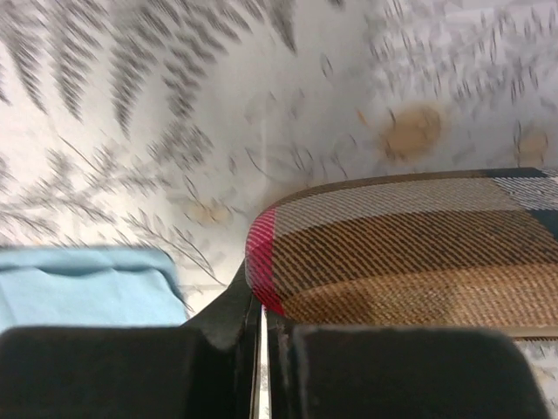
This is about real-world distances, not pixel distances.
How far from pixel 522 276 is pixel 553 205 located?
2.9cm

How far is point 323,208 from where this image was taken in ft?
0.39

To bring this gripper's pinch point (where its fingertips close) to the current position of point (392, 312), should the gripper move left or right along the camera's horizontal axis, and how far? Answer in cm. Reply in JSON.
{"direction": "right", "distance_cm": 3.5}

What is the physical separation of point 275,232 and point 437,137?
71 mm

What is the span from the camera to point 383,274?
0.10 m

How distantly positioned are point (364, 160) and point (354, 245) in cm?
5.1

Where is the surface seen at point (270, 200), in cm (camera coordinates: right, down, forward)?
(-0.3, -0.4, 15.0)

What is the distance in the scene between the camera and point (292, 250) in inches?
4.20

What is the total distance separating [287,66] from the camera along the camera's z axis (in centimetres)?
12.7

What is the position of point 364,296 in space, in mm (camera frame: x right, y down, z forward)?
(22, 22, 97)

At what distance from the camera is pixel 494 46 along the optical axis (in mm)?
124

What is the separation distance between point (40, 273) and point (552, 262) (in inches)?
7.57

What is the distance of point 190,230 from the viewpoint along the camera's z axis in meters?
0.16

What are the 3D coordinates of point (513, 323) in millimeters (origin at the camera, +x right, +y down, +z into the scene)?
(60, 29, 97)

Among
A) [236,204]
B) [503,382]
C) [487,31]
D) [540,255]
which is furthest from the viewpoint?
[236,204]

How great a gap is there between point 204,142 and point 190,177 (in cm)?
1.6

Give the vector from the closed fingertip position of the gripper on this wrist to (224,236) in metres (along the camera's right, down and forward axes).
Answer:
(-0.017, -0.008, 0.009)

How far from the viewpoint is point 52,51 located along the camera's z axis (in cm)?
12.4

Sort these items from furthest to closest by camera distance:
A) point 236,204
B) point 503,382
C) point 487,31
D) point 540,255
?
point 236,204 > point 487,31 > point 540,255 > point 503,382

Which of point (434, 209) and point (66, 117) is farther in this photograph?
point (66, 117)

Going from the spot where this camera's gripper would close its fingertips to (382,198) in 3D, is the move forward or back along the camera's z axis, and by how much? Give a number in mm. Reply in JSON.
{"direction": "back", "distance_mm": 30}

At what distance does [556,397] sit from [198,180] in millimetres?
224

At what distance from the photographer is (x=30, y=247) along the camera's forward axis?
161 millimetres

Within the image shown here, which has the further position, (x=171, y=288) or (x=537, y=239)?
(x=171, y=288)

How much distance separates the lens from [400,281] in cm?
9.7

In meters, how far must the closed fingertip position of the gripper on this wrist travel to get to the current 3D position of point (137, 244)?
0.06
